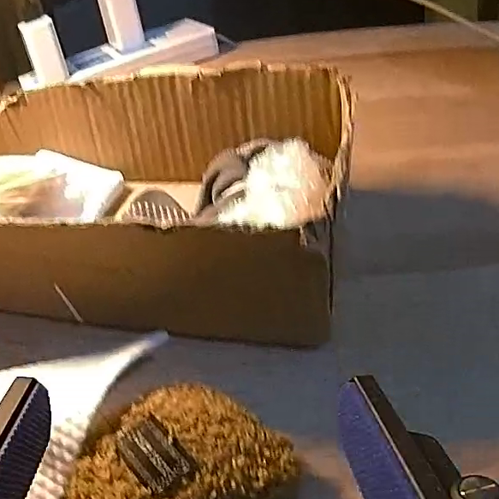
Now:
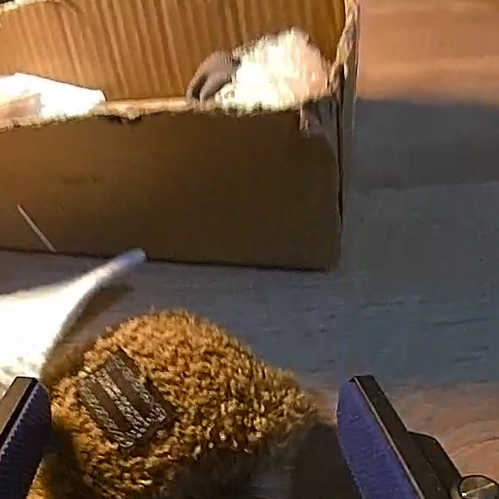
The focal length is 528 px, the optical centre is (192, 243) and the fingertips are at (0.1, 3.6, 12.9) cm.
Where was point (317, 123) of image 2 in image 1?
[314, 241]
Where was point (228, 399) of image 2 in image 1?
[238, 455]
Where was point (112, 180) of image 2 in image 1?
[143, 273]
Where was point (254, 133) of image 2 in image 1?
[263, 246]
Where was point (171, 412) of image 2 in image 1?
[193, 465]
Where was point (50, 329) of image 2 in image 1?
[90, 399]
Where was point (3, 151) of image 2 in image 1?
[46, 242]
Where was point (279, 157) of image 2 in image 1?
[283, 264]
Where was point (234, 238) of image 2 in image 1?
[243, 322]
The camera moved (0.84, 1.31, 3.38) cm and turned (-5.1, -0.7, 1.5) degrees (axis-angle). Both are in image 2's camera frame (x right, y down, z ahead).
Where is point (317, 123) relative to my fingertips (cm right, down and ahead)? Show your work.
In image 1: (314, 241)
Lens distortion: small
Corrected for the turn = (314, 241) rotated by (5.1, 0.7, -1.5) degrees = (321, 190)
Shift in y = 190 - 123 = 67 px
Pixels from centre = 190 - 243 = -53 px
Depth = (focal length × move down - pixels from centre × move ahead) / shift = (528 × 1.31 - (-53) × 3.38) / 67 = (691.68 - (-179.14)) / 67 = 870.82 / 67 = 13.0 cm
Right of the camera ≈ 3.2 cm
Down from the camera ≈ -3.1 cm
Offset = (right, down, depth) - fingertips = (3.2, -3.1, 13.0) - (0.1, 3.6, 12.9) = (3.1, -6.7, 0.1) cm
Would closing now pinch that exact spot? no
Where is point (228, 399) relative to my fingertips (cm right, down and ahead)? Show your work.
In image 1: (238, 455)
Lens distortion: too large to triangulate
Estimated depth ≈ 11.8 cm
Right of the camera = (x - centre x) × depth / focal length = (228 - 192) × 11.8 / 528 = 0.8 cm
Down from the camera = (y - centre y) × depth / focal length = (399 - 243) × 11.8 / 528 = 3.5 cm
Offset = (right, down, depth) - fingertips = (0.8, 3.5, 11.8) - (0.1, 3.6, 12.9) = (0.7, -0.1, -1.1) cm
Would closing now pinch that exact spot? yes
